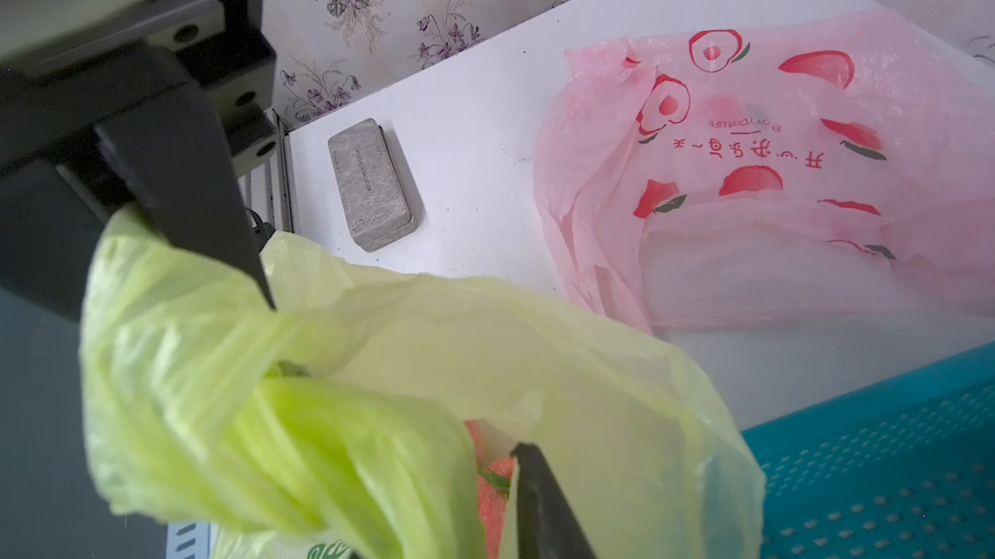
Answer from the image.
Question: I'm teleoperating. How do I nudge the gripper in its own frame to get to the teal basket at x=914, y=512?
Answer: Move 11.1 in right, 7.2 in down and 4.1 in forward.

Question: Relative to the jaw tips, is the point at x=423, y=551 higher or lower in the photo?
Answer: In the photo, the point at x=423, y=551 appears lower than the jaw tips.

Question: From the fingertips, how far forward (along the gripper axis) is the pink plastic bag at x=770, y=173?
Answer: 12.6 in more.

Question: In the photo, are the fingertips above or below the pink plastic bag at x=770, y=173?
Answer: In the photo, the fingertips are below the pink plastic bag at x=770, y=173.

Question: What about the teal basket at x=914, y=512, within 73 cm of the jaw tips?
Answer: yes

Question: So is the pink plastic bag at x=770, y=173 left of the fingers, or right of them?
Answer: From what I can see, right.

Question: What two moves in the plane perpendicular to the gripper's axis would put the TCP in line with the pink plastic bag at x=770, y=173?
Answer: Shift 11.2 in right and 2.0 in down.

